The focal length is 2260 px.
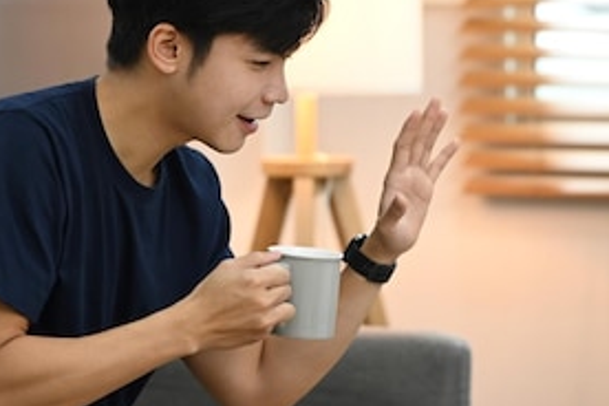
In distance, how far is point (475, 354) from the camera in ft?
15.5

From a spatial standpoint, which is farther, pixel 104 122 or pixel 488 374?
pixel 488 374

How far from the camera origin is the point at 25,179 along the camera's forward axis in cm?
255

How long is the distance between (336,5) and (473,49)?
57cm

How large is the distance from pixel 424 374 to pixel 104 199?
3.28 feet

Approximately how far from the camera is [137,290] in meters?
2.73

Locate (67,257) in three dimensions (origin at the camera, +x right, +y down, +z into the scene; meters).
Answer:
(-0.27, 0.06, 2.62)

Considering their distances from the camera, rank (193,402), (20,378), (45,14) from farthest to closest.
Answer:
(45,14) > (193,402) > (20,378)

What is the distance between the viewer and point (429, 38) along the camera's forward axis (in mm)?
4741

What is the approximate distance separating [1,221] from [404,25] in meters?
1.78

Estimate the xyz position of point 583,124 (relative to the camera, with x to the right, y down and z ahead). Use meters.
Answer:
(0.57, -0.16, 4.63)

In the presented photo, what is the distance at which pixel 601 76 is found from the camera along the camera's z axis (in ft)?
15.2

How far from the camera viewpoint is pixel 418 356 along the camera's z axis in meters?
3.56

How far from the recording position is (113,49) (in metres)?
2.74

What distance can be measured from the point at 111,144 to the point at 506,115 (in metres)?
2.10

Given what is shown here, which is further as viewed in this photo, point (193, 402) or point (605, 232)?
point (605, 232)

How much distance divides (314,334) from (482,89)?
2.28 metres

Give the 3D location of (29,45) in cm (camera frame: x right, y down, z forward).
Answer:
(-53, -31, 442)

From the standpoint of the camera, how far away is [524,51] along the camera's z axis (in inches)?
182

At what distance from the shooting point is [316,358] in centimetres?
288

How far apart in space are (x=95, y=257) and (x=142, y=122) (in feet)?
0.57

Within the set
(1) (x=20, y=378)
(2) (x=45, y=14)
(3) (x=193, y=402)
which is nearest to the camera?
(1) (x=20, y=378)

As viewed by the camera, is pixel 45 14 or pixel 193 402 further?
pixel 45 14
